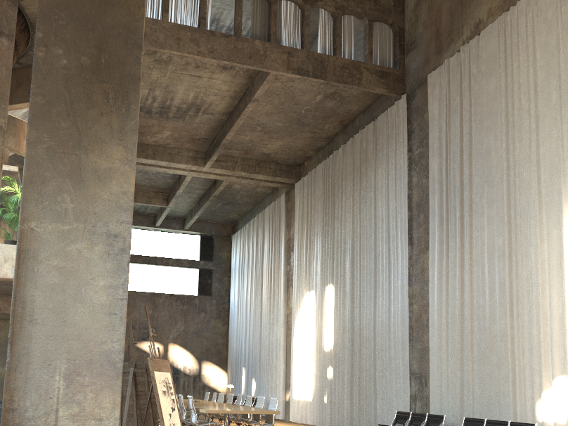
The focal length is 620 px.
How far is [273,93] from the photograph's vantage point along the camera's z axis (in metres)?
17.8

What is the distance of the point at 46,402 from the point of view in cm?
565

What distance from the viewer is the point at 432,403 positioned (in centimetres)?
1322

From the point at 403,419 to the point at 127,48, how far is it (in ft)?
31.2

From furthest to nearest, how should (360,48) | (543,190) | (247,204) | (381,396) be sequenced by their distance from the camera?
(247,204) → (360,48) → (381,396) → (543,190)

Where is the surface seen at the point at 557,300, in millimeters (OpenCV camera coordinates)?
(4561, 1466, 10378)

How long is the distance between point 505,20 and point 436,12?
10.3 feet

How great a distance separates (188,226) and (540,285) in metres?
21.2

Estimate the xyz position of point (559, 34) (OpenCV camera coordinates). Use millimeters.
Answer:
(4780, -3062, 11425)

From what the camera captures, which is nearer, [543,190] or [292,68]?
[543,190]

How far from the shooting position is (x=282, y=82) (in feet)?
56.5

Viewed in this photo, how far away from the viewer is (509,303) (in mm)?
11401

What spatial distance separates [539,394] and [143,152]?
15234 mm

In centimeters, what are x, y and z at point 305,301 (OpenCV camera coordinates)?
(73, 300, 2087)

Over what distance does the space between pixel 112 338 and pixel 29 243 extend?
1.23 m

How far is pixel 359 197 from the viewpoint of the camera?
17.9 meters

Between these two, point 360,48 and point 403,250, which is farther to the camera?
point 360,48

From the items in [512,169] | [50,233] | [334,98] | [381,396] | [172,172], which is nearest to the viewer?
[50,233]

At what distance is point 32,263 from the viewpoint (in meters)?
5.95

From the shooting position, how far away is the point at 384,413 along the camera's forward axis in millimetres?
15052

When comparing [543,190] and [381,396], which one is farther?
[381,396]

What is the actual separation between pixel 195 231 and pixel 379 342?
1677 centimetres

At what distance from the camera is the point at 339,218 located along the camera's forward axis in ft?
62.8
